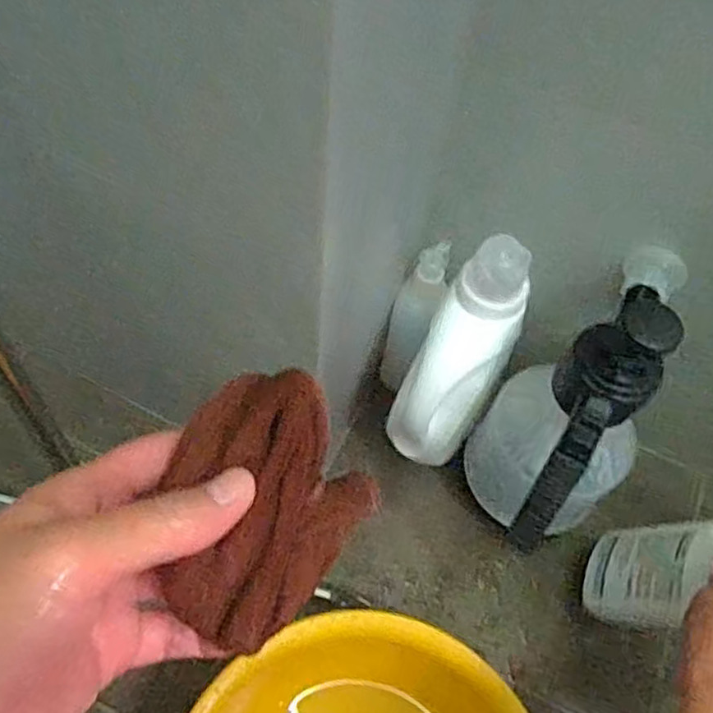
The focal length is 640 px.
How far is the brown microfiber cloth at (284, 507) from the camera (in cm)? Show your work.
Opposite edges: (324, 400), (169, 612)
Physical size ~ 9.7 cm
Size in the image = sqrt((324 - 169)**2 + (612 - 400)**2) = 263 px
Distance from the camera = focal length * physical size / size in the image = 640 * 9.7 / 263 = 23.6 cm
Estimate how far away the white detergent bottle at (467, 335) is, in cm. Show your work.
Opposite edges: (518, 240), (413, 462)
Physical size ~ 23.0 cm
Size in the image = sqrt((518 - 413)**2 + (462 - 240)**2) = 246 px
Distance from the camera = focal length * physical size / size in the image = 640 * 23.0 / 246 = 59.8 cm
